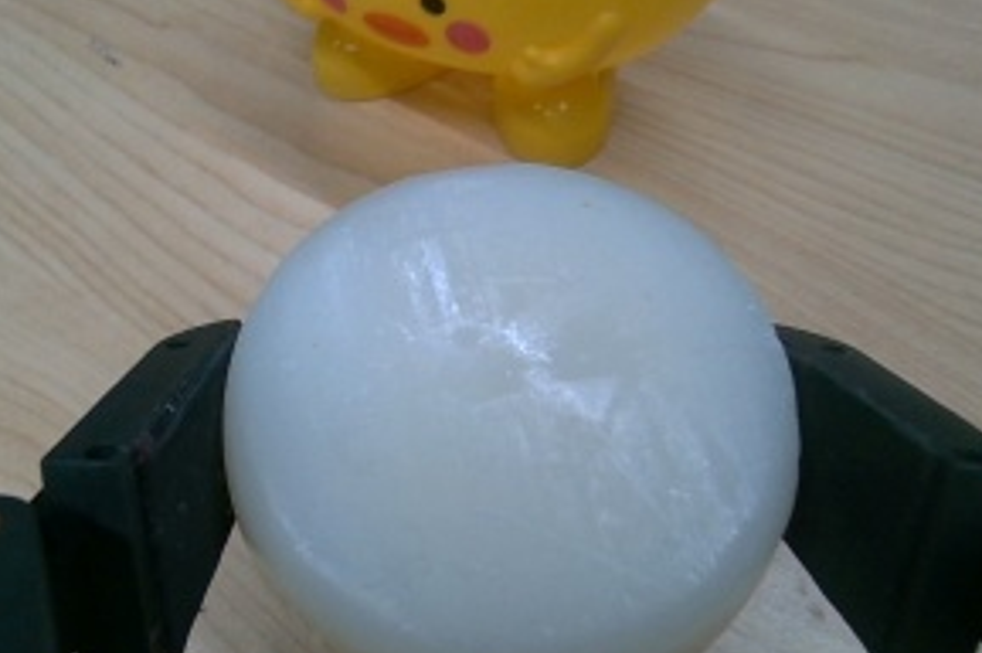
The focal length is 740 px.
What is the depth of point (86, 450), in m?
0.068
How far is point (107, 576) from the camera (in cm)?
6.8
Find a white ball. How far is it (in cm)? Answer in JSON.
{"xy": [511, 437], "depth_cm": 7.3}
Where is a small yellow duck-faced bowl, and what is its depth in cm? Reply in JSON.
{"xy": [531, 11], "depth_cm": 14.8}
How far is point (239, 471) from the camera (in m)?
0.080
